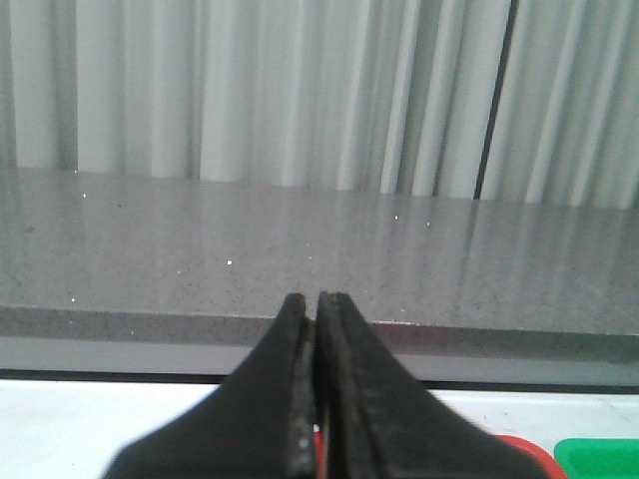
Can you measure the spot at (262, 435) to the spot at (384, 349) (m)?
0.035

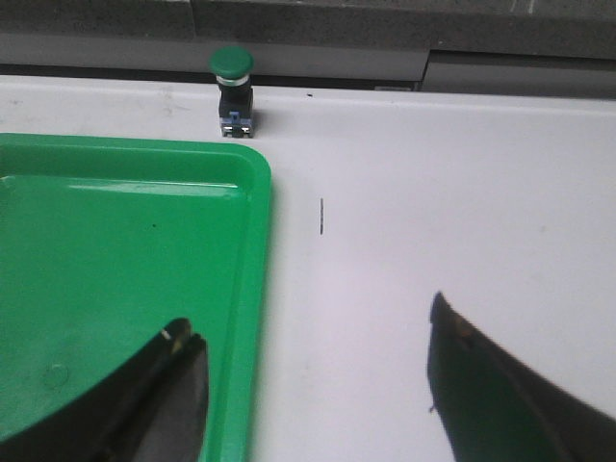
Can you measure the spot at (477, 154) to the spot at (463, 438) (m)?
0.390

